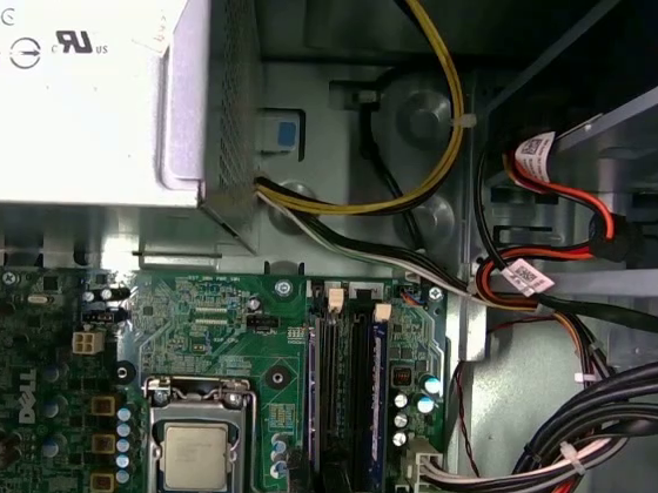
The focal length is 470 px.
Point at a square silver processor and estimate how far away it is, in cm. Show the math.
Position in the image: (195, 448)
Opposite edges: (194, 424), (194, 491)
Apparent size = 491 - 424 = 67 px
Physical size ≈ 3.2 cm
Distance from the camera = focal length · physical size / apparent size = 470 · 3.2 / 67 = 22.4 cm
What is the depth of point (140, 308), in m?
0.224
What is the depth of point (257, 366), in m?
0.224
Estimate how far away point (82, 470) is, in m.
0.224
